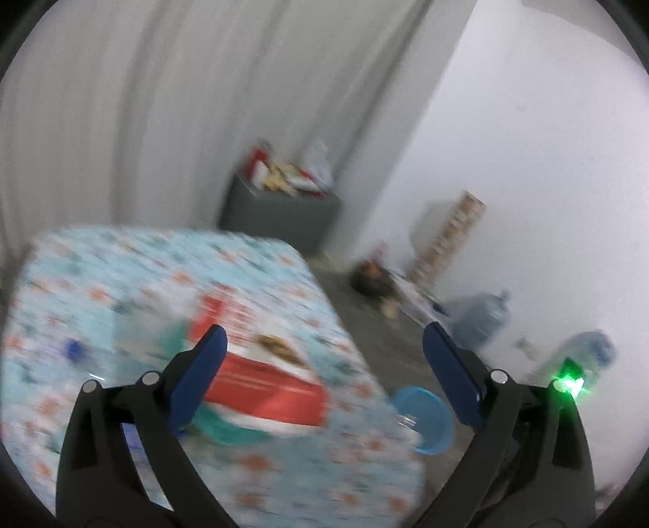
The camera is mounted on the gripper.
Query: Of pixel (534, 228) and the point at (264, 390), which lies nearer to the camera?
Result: point at (264, 390)
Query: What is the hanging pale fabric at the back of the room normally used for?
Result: Covering a window or screening off space
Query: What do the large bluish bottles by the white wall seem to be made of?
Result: They seem to be made of translucent plastic.
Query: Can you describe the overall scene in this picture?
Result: A blurry, tilted view shows a room with a cloth-covered table, a pale curtain behind it and a white wall to the right. A red-and-white package and some clear items lie on the table, while a grey bin and large bluish bottles stand beyond it. Two dark gripper fingers reach in from the bottom edge.
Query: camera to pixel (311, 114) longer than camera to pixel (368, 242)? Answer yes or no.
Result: no
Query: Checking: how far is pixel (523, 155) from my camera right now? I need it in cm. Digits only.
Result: 108.8
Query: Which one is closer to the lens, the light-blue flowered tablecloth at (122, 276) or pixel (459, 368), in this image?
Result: pixel (459, 368)
